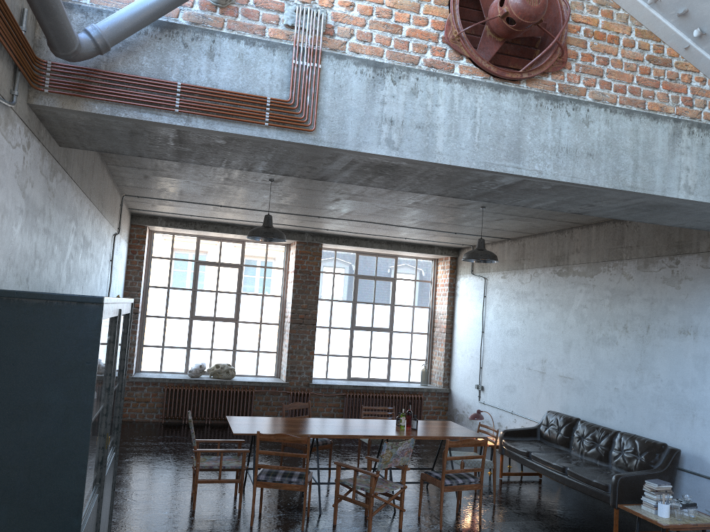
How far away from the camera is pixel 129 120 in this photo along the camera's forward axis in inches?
154

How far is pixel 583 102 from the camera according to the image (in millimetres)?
4813

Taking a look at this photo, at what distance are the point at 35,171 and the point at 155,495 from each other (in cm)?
462

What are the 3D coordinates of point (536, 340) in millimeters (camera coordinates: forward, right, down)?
(10324, 3044, 1251)

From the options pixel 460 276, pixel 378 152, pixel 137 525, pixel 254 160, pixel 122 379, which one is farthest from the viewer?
pixel 460 276

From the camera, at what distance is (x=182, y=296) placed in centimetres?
1268

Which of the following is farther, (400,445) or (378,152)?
(400,445)

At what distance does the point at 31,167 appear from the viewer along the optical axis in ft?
13.0

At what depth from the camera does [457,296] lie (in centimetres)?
1339

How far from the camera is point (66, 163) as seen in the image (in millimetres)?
5059

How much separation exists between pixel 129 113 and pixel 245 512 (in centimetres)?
478

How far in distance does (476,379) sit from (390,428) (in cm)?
489

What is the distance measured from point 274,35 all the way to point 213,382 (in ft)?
29.0

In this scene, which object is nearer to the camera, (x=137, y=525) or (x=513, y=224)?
(x=137, y=525)

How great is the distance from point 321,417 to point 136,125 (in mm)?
9466

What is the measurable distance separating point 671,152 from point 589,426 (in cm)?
458

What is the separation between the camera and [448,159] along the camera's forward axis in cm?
446

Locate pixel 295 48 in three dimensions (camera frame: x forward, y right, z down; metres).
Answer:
(4.16, -0.41, -1.47)

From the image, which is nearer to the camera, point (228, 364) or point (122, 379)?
point (122, 379)

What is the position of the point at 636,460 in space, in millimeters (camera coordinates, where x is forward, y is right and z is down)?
(7324, 3357, 2317)

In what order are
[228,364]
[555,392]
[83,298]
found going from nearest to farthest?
[83,298] → [555,392] → [228,364]

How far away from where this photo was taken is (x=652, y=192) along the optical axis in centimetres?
495

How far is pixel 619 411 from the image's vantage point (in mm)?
8276
